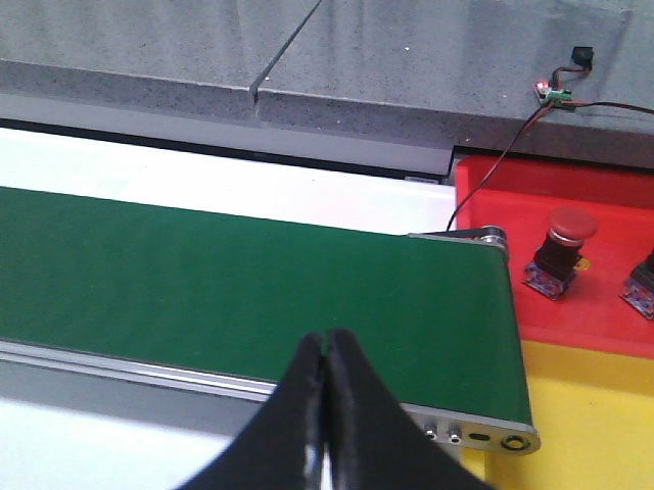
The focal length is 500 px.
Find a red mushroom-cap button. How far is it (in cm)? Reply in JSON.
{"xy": [573, 224], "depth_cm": 40.6}
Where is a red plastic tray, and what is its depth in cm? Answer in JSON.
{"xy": [589, 316], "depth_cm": 43.1}
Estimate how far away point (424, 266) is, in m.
0.375
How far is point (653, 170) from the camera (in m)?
0.520
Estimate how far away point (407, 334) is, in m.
0.328
